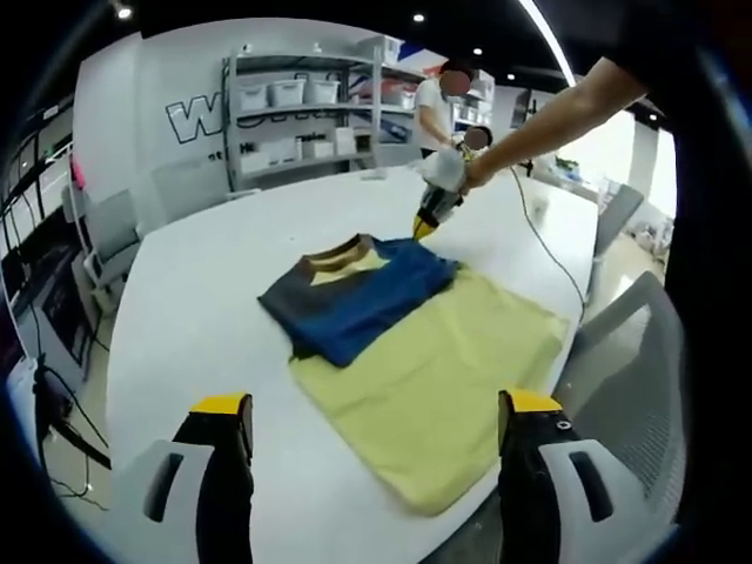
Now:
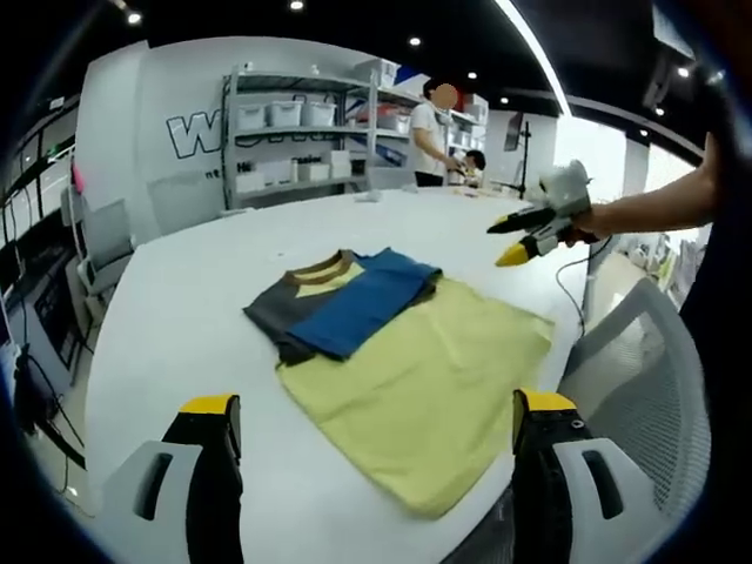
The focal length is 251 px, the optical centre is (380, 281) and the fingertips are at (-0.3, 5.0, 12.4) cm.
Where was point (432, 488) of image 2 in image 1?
[433, 486]
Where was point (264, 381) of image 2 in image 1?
[278, 375]
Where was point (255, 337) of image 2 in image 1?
[269, 329]
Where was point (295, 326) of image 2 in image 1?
[310, 318]
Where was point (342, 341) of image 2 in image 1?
[356, 336]
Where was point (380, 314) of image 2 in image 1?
[394, 306]
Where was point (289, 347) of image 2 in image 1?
[303, 340]
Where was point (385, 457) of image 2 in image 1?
[392, 455]
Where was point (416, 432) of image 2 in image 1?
[424, 429]
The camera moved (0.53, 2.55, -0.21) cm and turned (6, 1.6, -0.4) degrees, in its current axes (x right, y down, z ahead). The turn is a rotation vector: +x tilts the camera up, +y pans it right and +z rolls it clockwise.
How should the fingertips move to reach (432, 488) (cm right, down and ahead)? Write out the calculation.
Same point in image 1: (433, 486)
Lens distortion: too large to triangulate
Depth by eye ≈ 15.2 cm
Right of the camera ≈ 4.3 cm
Down from the camera ≈ 17.2 cm
From the fingertips = (right, down, depth) − fingertips = (4.3, 17.2, 15.2) − (-0.3, 5.0, 12.4) = (4.6, 12.2, 2.8) cm
Between the fingers? no
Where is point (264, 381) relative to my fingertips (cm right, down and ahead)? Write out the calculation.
Same point in image 1: (278, 375)
Lens distortion: large, but it mostly cancels out here
Corrected for the turn = (278, 375) rotated by (-6, -1.6, 0.4) degrees = (264, 407)
Parallax in y = 407 − 381 = 26 px
Pixels from centre = 407 − 281 = 126 px
Depth = (focal length × move down − pixels from centre × move ahead) ÷ parallax = (251 × 2.55 − 126 × (-0.21)) ÷ 26 = (640.05 − (-26.46)) ÷ 26 = 666.51 ÷ 26 = 25.6 cm
Right of the camera ≈ -13.7 cm
Down from the camera ≈ 11.7 cm
From the fingertips = (right, down, depth) − fingertips = (-13.7, 11.7, 25.6) − (-0.3, 5.0, 12.4) = (-13.4, 6.7, 13.2) cm
Between the fingers? no
